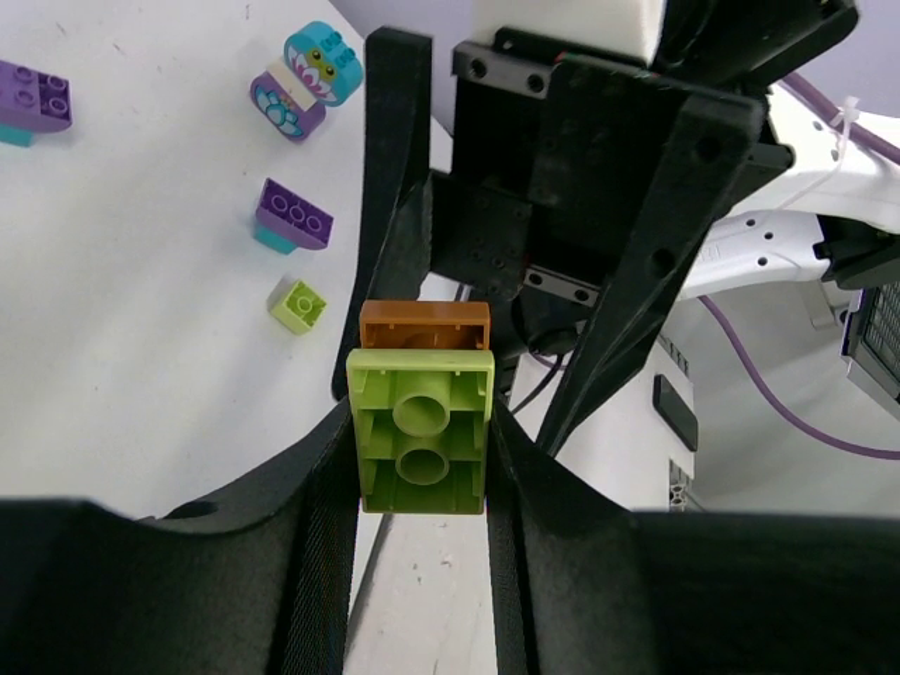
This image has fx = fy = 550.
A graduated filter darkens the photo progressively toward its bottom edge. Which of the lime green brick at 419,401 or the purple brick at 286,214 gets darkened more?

The lime green brick

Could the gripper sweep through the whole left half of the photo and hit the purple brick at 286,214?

Yes

